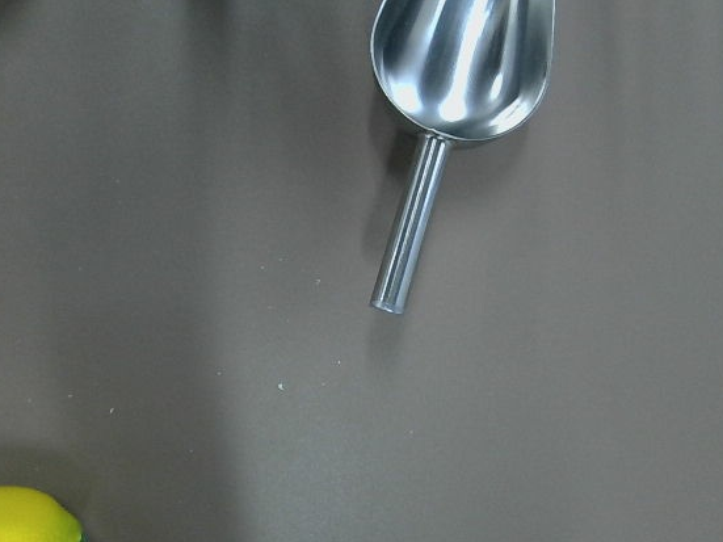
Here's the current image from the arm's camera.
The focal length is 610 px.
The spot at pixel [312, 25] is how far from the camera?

Its depth is about 349 millimeters.

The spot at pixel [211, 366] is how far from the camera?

Its depth is about 355 millimeters.

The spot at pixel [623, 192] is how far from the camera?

Its depth is about 368 millimeters.

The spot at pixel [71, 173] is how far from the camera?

Its depth is about 343 millimeters.

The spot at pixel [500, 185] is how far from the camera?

Its depth is about 362 millimeters.

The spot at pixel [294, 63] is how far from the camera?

Its depth is about 349 millimeters.

